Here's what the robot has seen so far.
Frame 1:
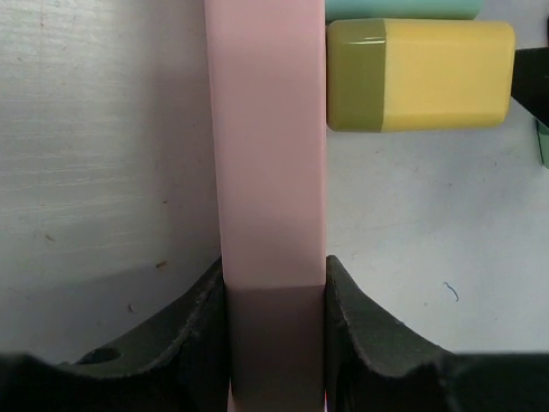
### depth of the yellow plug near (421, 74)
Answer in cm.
approx. 10.6 centimetres

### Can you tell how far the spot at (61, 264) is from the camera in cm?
approx. 12.2 centimetres

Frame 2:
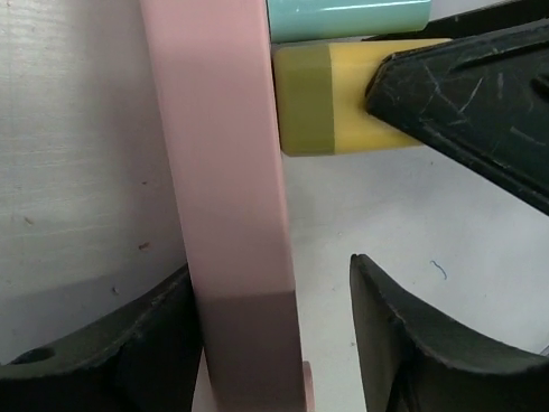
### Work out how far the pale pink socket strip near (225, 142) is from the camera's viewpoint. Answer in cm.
approx. 10.4 centimetres

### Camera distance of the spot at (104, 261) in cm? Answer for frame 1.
approx. 12.9 centimetres

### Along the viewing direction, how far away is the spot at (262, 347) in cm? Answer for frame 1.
approx. 11.7 centimetres

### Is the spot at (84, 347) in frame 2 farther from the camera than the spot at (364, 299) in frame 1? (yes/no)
no

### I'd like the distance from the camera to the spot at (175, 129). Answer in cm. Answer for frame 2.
approx. 10.3 centimetres

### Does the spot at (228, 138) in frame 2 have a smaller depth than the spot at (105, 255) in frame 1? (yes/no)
yes

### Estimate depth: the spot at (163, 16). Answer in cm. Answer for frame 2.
approx. 9.6 centimetres

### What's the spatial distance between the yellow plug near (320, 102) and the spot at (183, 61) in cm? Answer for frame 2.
approx. 3.3 centimetres

